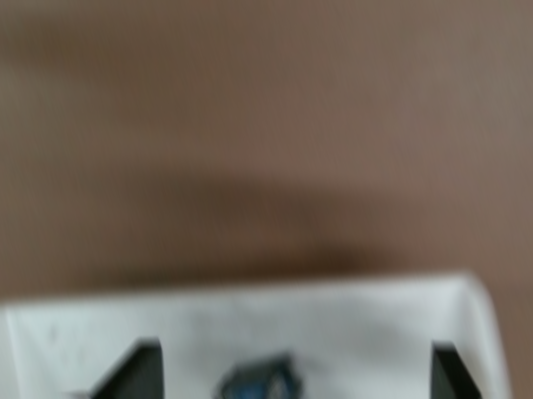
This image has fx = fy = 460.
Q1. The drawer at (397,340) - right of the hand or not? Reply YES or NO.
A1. YES

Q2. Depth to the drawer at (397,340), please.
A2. 9 in

